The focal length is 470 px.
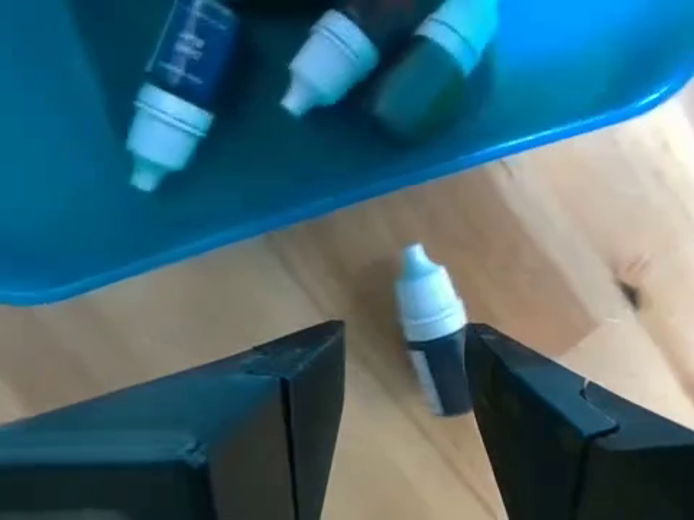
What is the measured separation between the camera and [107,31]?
0.13 meters

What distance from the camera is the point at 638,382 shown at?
156 mm

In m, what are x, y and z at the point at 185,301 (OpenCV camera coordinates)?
(-0.048, 0.012, 0.142)

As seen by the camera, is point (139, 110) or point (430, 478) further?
point (430, 478)

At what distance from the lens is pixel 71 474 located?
1.43 inches

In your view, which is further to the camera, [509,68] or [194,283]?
[194,283]

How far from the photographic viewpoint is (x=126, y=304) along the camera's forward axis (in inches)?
5.55

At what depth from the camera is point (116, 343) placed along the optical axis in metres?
0.14

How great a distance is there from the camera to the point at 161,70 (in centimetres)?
11.4

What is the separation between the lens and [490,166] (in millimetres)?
143

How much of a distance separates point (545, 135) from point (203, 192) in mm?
94

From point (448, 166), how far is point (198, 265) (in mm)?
91

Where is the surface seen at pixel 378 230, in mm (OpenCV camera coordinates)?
(10, -9, 142)

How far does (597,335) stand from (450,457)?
2.51 inches

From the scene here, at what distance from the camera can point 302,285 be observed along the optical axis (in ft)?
0.47

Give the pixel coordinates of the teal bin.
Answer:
(26, 217)

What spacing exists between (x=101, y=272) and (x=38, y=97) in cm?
8.1

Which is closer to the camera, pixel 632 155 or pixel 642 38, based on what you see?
pixel 642 38

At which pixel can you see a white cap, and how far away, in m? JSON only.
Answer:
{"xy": [431, 299], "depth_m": 0.131}
